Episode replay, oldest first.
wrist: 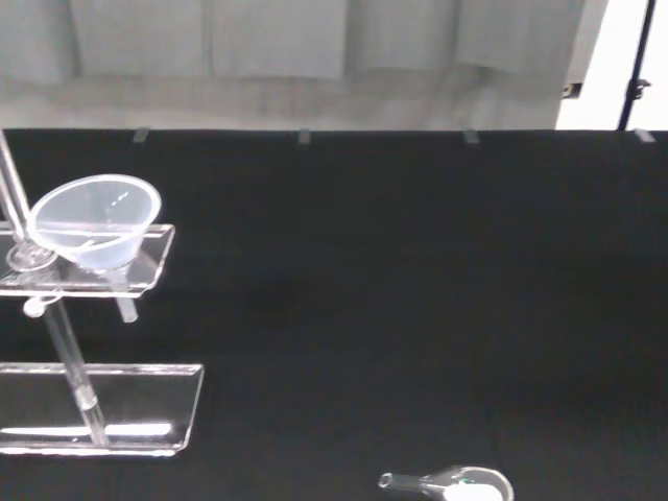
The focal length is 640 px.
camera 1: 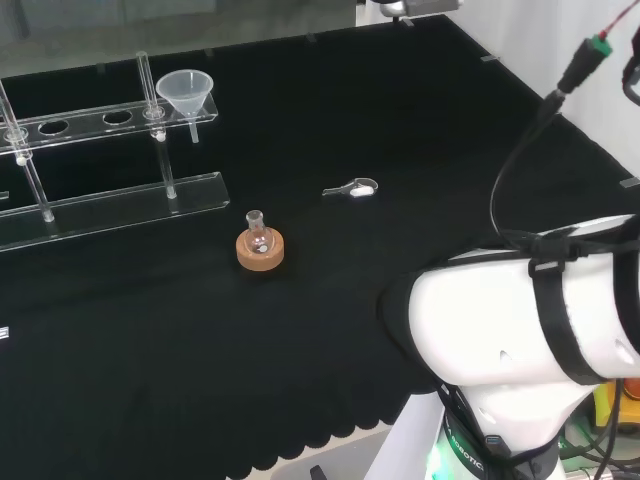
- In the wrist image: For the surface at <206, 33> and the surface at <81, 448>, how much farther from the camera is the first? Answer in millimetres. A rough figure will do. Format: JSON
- {"estimate_mm": 527}
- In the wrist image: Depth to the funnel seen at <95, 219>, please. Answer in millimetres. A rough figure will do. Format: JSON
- {"estimate_mm": 482}
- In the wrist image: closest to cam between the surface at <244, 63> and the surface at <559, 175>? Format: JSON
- {"estimate": "surface at <559, 175>"}
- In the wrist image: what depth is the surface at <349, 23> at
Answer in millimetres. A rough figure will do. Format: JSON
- {"estimate_mm": 1105}
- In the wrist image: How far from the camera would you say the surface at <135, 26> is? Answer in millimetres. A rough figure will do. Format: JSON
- {"estimate_mm": 1064}
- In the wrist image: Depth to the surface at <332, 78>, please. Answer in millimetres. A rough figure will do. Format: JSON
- {"estimate_mm": 1150}
